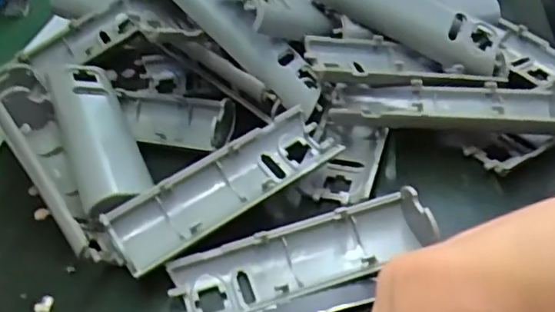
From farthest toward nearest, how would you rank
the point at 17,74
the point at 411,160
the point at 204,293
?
1. the point at 17,74
2. the point at 411,160
3. the point at 204,293

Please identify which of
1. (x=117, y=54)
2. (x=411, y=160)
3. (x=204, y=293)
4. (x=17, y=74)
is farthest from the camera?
(x=117, y=54)

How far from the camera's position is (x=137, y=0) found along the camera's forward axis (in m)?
0.285

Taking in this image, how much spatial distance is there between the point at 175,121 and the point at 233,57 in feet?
0.174

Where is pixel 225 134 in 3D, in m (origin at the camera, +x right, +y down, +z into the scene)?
(-0.028, -0.012, 0.314)

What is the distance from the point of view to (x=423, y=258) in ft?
0.489

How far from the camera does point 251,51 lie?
11.12 inches

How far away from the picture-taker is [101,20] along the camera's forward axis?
356mm

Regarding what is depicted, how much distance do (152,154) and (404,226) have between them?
0.130m

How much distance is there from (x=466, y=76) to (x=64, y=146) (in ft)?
0.673

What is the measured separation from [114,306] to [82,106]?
108mm

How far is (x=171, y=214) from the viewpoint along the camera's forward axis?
258mm

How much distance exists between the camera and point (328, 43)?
303mm

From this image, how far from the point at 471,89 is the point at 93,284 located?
7.80 inches

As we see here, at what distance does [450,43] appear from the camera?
0.309m

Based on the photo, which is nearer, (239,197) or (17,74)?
(239,197)

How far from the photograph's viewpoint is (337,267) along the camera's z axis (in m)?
0.242

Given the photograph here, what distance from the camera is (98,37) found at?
36.0 centimetres

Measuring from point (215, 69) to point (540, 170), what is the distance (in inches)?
6.56

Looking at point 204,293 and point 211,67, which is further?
point 211,67

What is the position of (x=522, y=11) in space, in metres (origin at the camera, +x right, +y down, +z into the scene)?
(0.177, -0.104, 0.423)

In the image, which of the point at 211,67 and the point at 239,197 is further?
the point at 211,67

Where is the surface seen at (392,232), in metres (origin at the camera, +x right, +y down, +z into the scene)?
(0.049, 0.033, 0.251)
